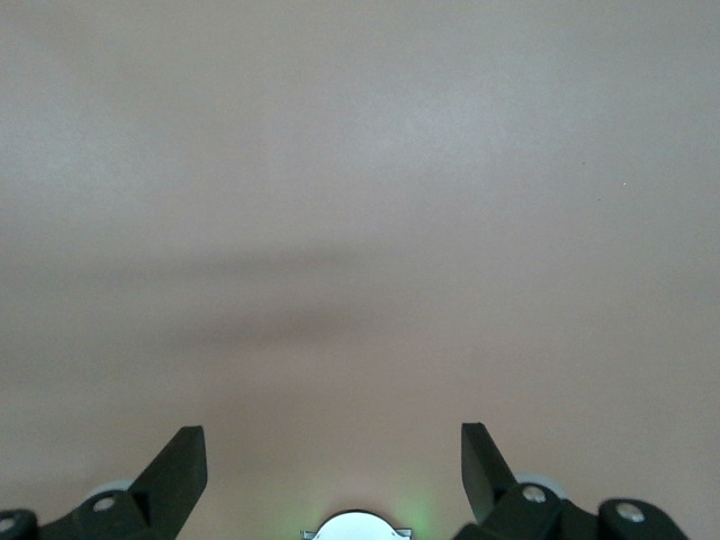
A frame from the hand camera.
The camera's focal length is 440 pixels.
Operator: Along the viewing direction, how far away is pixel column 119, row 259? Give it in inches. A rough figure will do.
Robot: 26 inches.
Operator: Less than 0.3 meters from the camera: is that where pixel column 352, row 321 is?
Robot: No.
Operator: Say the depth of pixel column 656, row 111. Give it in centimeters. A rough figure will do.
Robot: 59 centimeters.
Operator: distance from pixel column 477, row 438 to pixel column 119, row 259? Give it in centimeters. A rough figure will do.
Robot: 66 centimeters.
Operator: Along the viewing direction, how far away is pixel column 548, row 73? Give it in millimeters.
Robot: 579 millimeters.
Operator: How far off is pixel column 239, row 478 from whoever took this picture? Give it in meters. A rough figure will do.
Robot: 0.73 meters.
